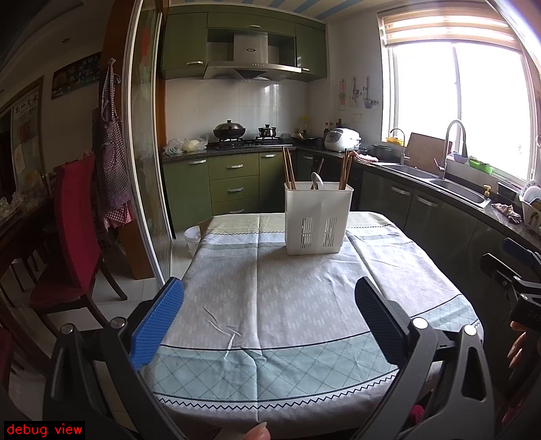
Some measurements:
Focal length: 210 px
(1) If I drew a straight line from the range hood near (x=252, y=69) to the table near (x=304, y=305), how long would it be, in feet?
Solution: It comes to 6.8 ft.
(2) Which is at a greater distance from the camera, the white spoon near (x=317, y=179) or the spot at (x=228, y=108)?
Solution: The spot at (x=228, y=108) is farther.
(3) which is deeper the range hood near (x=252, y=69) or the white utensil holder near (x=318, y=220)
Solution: the range hood
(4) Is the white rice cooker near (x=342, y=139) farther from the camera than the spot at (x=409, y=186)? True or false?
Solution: True.
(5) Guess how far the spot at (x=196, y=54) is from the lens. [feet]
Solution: Depth: 4.4 ft.
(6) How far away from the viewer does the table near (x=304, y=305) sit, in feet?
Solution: The depth is 1.1 ft.
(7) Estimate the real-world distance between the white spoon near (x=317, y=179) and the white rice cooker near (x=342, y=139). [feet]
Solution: Looks like 4.5 ft.
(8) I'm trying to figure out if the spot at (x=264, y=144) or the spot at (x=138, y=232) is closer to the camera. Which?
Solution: The spot at (x=138, y=232) is in front.
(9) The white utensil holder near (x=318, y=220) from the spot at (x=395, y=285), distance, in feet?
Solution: I get 0.7 ft.
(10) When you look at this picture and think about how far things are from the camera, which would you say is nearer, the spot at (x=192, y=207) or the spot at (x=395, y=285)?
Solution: The spot at (x=395, y=285), I think.
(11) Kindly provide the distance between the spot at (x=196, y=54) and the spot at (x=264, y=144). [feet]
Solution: 3.7 ft or so.
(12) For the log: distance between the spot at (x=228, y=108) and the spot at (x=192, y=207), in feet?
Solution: Best guess: 3.8 ft.
